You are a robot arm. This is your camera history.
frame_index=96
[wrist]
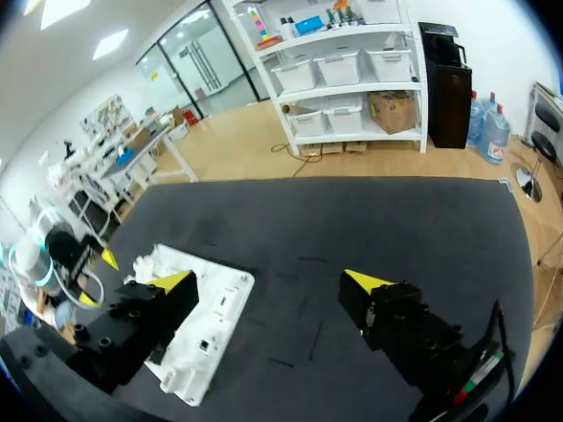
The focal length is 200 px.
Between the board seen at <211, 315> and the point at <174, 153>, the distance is 1.833m.
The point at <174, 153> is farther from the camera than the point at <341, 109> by 0.422m.
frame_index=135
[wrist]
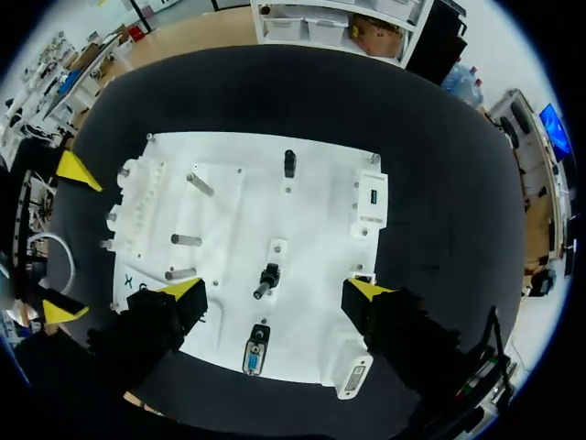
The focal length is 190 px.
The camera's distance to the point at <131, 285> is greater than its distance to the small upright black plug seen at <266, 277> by 0.032m.
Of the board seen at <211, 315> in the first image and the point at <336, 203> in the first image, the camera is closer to the board seen at <211, 315> in the first image.
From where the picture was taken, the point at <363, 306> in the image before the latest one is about 0.079m away.
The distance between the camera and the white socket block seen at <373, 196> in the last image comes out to 0.153m.
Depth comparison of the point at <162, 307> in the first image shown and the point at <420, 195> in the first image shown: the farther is the point at <420, 195> in the first image shown.
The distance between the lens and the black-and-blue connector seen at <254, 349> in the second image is 0.118m.
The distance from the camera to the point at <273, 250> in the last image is 0.170m.
